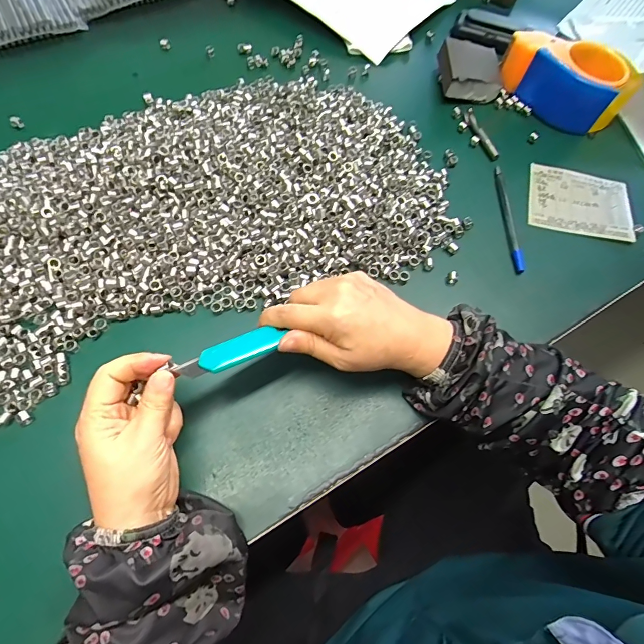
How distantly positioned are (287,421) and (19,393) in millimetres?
223

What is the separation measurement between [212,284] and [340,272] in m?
0.124

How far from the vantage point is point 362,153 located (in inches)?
17.51

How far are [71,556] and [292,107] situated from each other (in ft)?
1.545

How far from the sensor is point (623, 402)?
0.293 meters

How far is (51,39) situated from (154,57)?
0.145 meters

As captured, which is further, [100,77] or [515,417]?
[100,77]

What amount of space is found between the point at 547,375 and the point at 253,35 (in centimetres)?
57.5

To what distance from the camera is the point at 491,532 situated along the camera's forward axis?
601 millimetres

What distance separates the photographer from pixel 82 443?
0.817ft

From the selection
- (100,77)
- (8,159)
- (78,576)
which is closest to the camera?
(78,576)

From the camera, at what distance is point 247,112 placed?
47.2cm

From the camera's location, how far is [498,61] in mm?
503

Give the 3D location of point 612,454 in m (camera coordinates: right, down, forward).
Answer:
(0.204, 0.093, 0.277)

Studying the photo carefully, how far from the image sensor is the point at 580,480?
11.72 inches

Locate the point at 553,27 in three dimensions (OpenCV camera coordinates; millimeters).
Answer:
(346, -440, 589)

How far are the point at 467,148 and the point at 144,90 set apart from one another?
41.0 centimetres

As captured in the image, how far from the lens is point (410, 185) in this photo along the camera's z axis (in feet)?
1.419

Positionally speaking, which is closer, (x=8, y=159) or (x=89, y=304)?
(x=89, y=304)

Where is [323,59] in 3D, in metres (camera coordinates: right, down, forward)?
(0.002, -0.347, 0.522)

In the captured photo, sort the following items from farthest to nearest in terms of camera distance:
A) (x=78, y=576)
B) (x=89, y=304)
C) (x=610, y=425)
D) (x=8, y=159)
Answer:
(x=8, y=159)
(x=89, y=304)
(x=610, y=425)
(x=78, y=576)

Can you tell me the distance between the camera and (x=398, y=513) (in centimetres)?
65.3
